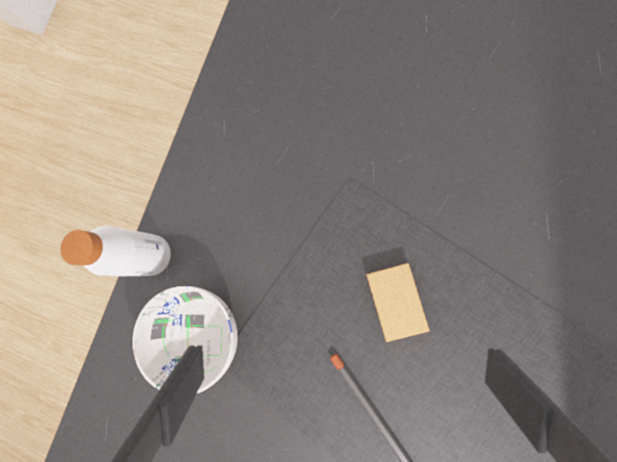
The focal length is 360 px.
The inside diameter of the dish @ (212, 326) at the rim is 4 inches.
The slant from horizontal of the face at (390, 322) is 0 degrees.
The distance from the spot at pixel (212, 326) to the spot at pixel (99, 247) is 6 inches.
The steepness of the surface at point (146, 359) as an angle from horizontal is 82 degrees.
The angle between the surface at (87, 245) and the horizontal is 2 degrees.
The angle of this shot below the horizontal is 79 degrees.
